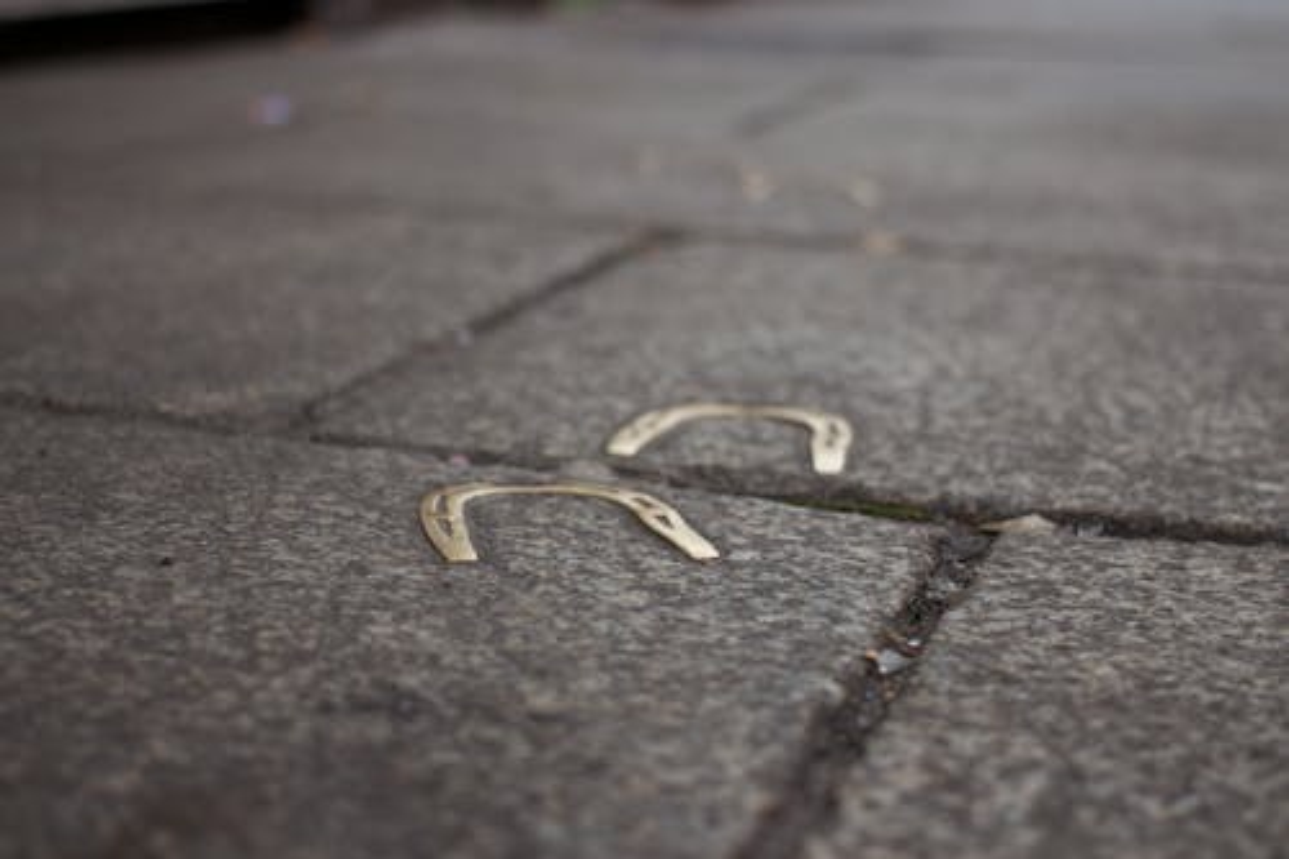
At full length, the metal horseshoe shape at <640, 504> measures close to 11.5 cm.
